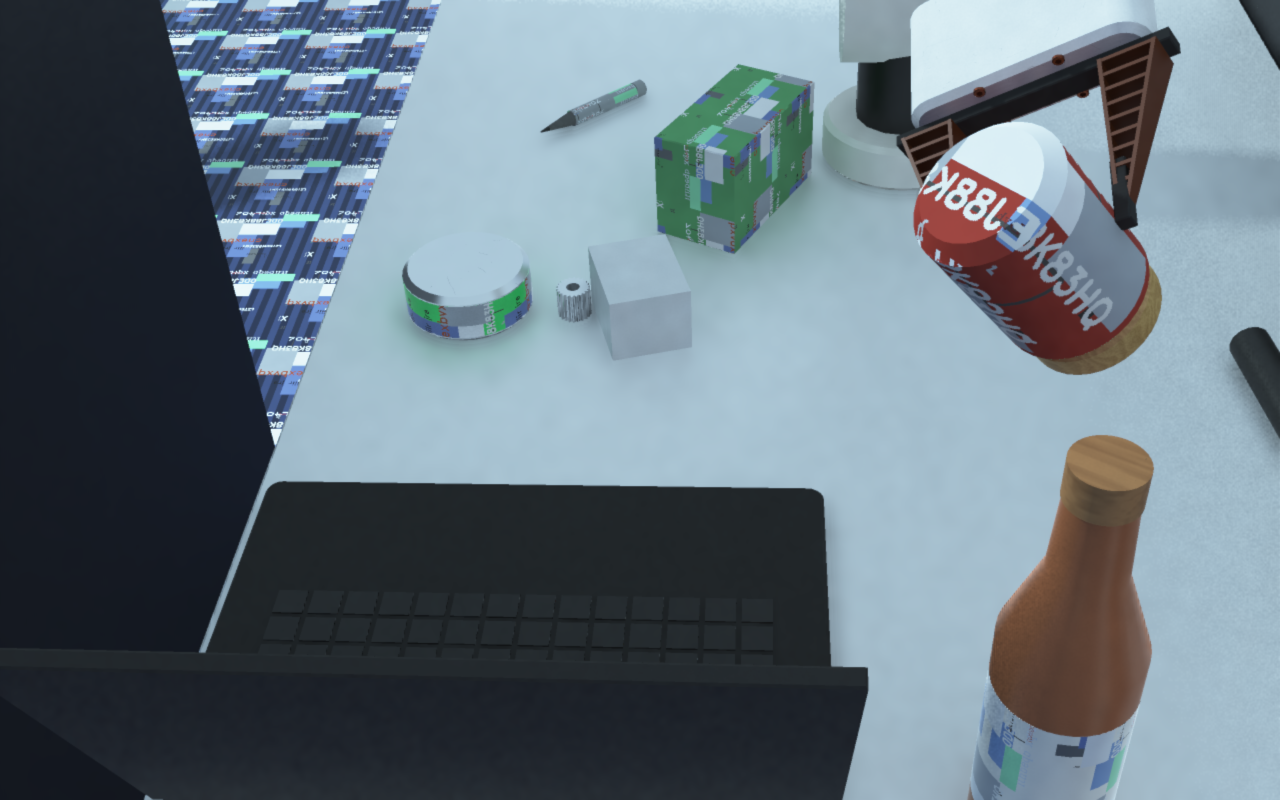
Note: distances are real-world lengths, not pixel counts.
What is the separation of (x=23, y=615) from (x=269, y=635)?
20.89 inches

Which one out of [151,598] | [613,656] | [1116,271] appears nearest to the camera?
[1116,271]

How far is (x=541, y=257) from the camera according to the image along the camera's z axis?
106.2cm

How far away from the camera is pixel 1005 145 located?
53.5 centimetres

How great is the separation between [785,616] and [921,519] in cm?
11.6

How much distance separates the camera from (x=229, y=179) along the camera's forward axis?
260.7cm

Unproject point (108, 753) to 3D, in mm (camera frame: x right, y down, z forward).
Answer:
(-225, 149, 634)

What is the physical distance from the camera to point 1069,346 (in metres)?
0.565

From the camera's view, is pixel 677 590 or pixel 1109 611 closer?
pixel 1109 611

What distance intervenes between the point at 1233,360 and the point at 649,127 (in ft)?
1.599

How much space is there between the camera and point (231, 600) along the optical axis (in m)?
0.800

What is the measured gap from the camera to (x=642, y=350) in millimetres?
967

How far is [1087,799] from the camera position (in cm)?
61.0

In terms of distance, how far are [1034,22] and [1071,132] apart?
595 millimetres

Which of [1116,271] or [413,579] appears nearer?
[1116,271]

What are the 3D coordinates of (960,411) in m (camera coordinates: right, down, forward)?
(0.195, 0.007, 0.914)

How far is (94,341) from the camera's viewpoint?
133.8 centimetres
